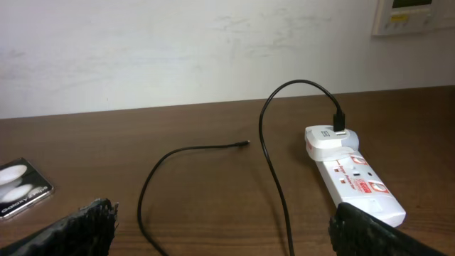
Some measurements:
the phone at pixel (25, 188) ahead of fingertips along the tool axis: 9.0 in
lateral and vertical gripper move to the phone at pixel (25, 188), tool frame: left by 13.0 in, then down by 7.0 in
